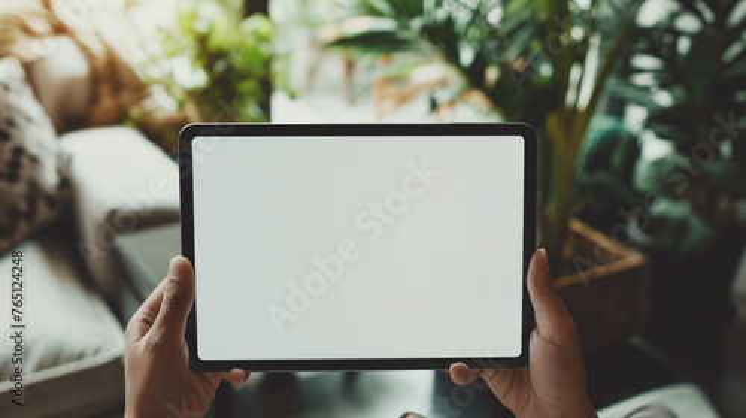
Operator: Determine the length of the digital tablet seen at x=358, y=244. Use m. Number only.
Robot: 0.246
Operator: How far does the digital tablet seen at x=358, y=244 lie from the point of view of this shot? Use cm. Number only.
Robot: 80.1
